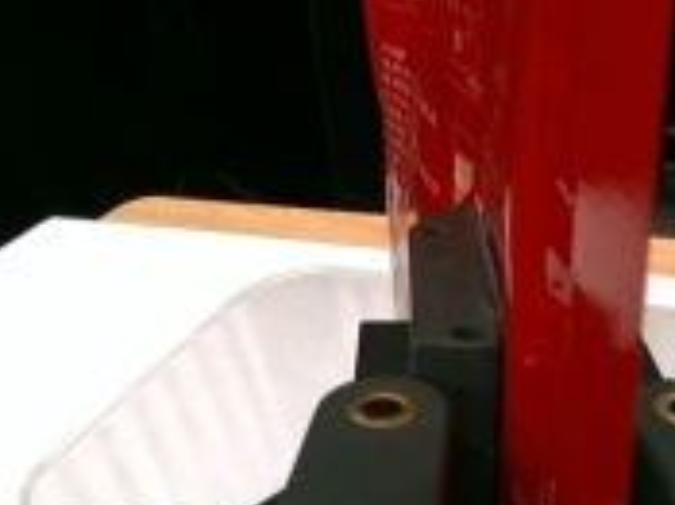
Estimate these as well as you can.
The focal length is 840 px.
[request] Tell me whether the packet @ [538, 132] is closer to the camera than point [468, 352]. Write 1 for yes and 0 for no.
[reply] 1
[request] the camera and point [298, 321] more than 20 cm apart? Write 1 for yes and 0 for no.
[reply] 1
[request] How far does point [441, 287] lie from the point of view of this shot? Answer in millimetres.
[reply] 91 mm
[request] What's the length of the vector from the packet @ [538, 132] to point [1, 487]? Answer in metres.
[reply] 0.381 m
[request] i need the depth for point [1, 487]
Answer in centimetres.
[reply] 38.1 cm
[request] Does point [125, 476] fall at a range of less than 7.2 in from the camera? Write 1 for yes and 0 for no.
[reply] 0
